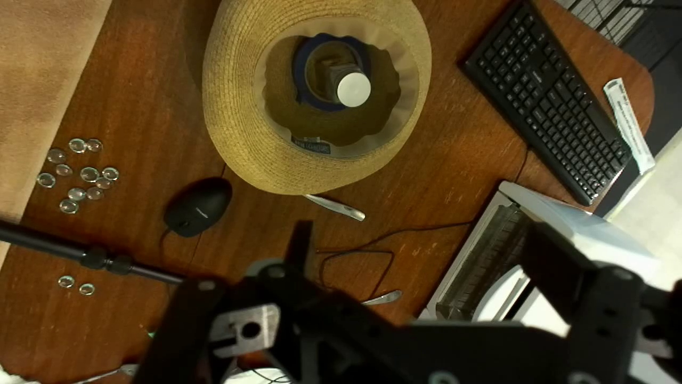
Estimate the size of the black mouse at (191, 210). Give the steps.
Real span ~ 10.7 cm
Endpoints: (168, 227), (230, 185)
Span in the image = sqrt((230 - 168)**2 + (227 - 185)**2) = 75 px
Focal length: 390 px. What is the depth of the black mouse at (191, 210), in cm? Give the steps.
Distance from the camera = focal length * real span / span in the image = 390 * 10.7 / 75 = 55.6 cm
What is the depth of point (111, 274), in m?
0.604
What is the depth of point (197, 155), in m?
0.555
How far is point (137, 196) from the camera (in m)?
0.559
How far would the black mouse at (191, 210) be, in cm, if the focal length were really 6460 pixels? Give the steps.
Distance from the camera = focal length * real span / span in the image = 6460 * 10.7 / 75 = 921.6 cm
